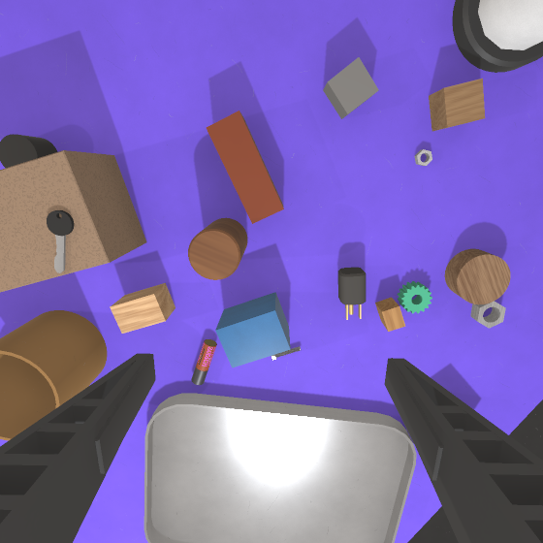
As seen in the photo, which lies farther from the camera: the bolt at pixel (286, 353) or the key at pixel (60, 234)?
the bolt

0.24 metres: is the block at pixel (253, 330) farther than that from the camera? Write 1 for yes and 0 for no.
1

